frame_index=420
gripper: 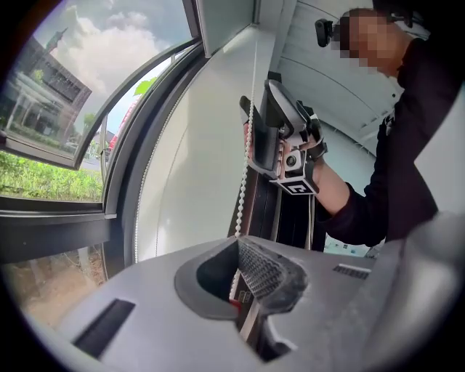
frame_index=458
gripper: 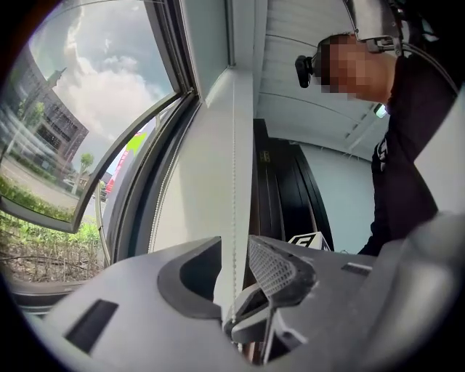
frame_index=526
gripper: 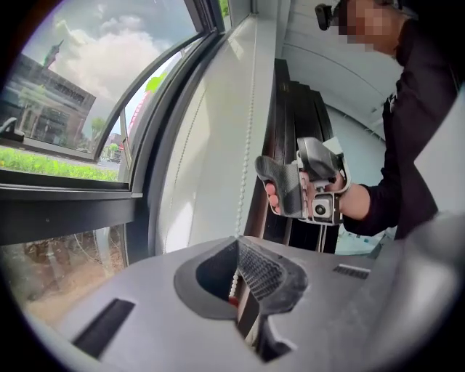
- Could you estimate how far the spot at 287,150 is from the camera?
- 30.5 centimeters.
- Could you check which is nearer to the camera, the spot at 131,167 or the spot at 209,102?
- The spot at 131,167.
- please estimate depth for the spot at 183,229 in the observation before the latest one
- 24.1 centimeters.
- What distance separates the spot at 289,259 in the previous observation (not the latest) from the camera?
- 6.1 centimeters.
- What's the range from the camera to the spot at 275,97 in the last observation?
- 31.7 centimeters.
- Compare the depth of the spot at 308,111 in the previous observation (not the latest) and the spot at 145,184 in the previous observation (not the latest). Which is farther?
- The spot at 308,111 in the previous observation (not the latest).
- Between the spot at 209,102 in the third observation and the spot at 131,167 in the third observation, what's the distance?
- 28.1 centimeters.
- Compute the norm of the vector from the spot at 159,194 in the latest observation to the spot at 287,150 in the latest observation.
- 39.3 centimeters.
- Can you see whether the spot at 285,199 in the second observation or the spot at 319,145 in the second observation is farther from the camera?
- The spot at 319,145 in the second observation.
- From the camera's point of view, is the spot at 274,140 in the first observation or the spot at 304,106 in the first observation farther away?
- The spot at 304,106 in the first observation.
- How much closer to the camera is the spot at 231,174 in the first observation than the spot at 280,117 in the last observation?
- 6.9 centimeters.
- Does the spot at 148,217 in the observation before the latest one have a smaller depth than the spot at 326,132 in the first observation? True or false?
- True.
